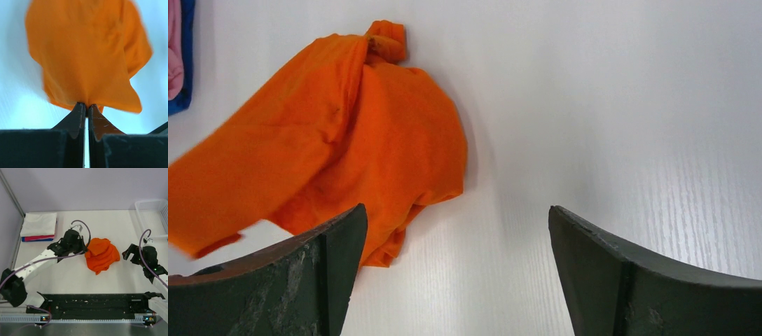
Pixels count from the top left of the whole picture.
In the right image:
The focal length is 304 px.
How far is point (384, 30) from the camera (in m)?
0.294
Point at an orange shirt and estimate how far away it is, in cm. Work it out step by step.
Location: (343, 139)
Opposite edges: (253, 96), (394, 258)
Span in the image = sqrt((394 - 253)^2 + (258 - 96)^2) = 215 px
Actual span: about 19.4 cm
Depth = focal length * actual span / span in the image = 304 * 19.4 / 215 = 27.4 cm
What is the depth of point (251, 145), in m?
0.246
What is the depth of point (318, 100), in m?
0.257
